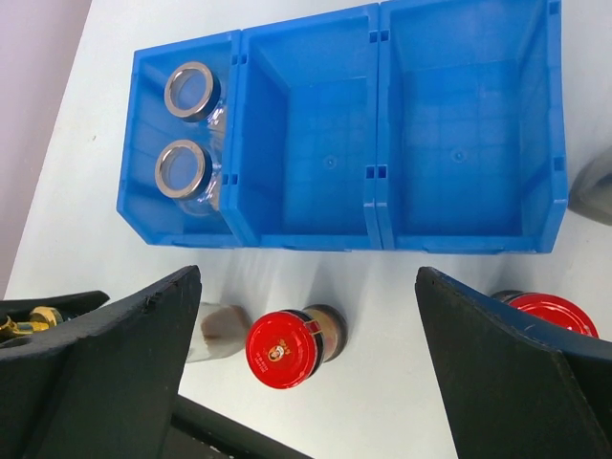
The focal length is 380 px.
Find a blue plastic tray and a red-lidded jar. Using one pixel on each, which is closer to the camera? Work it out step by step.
Blue plastic tray: pixel (472, 141), depth: about 42.0 cm
Red-lidded jar: pixel (551, 308), depth: about 26.0 cm
Depths: 26.0 < 42.0
Closer to the camera: red-lidded jar
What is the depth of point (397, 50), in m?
0.401
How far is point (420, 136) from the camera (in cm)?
43.9
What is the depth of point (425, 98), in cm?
44.3
